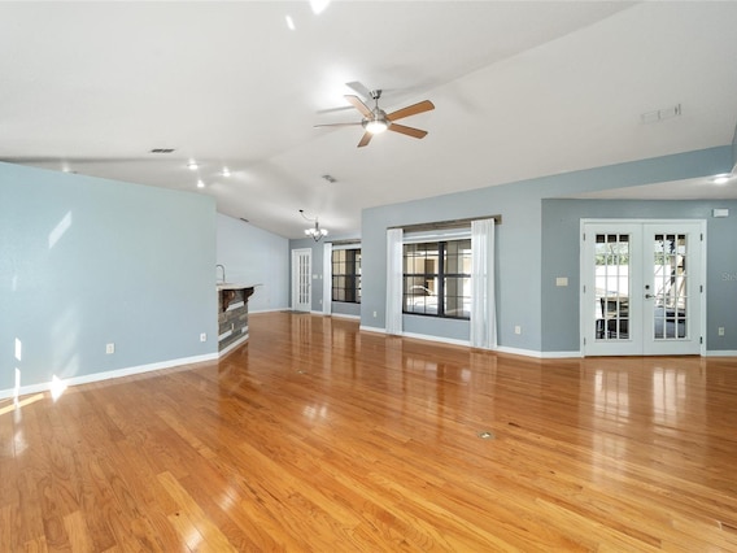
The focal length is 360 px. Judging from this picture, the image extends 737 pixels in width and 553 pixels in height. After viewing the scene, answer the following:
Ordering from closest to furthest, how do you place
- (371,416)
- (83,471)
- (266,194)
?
(83,471) < (371,416) < (266,194)

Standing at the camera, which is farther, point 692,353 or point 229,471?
point 692,353

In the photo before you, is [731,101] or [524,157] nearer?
[731,101]

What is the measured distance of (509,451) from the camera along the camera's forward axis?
8.83 ft

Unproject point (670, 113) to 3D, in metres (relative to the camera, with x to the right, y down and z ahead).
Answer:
(2.95, -1.60, 3.69)

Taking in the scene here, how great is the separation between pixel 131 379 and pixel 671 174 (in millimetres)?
6891

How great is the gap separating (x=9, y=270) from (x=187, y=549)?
371cm

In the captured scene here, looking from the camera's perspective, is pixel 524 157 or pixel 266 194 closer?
pixel 524 157

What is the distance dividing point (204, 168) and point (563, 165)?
15.5 feet

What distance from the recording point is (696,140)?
410 centimetres

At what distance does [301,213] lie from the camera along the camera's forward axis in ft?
28.1

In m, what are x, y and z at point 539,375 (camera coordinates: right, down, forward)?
(2.11, 1.24, 4.62)

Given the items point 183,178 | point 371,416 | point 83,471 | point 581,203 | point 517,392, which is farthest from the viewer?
point 581,203

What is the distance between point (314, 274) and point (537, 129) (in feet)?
25.5

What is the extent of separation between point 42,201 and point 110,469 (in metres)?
3.14

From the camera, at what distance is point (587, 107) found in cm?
373

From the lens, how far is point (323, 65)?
8.64ft

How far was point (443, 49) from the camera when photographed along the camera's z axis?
2.70 metres

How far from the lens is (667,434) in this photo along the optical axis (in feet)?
9.84

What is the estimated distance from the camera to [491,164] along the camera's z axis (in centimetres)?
519

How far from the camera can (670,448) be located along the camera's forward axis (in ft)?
9.06

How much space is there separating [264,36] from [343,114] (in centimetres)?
138

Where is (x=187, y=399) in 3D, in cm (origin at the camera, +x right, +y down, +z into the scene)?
(-186, 125, 362)
